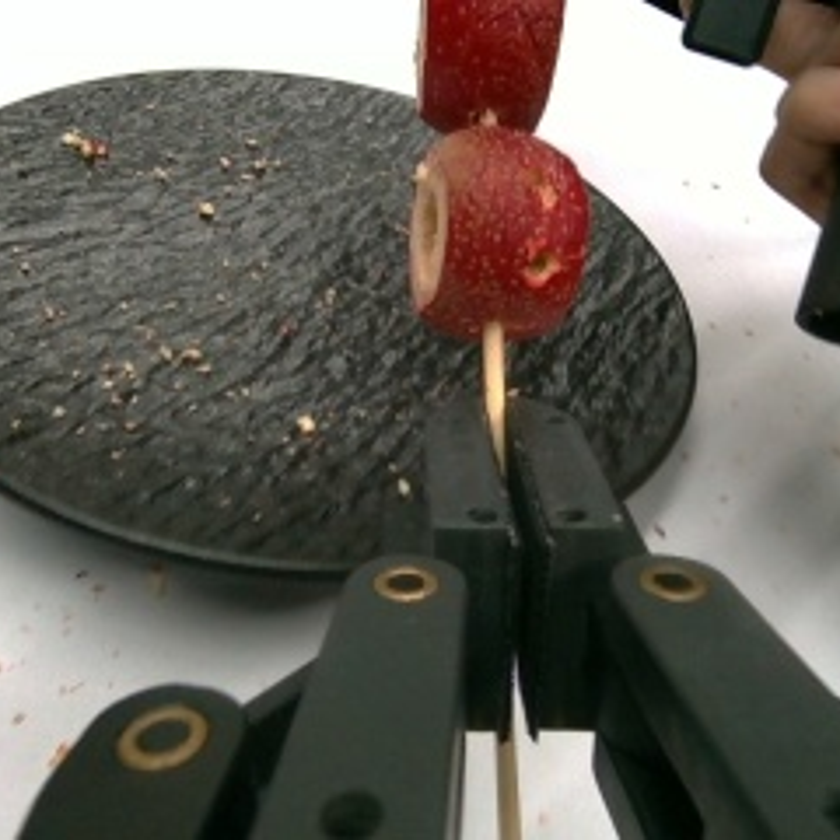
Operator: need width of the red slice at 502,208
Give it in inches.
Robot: 0.9
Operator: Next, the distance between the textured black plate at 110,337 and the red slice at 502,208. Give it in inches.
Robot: 4.7
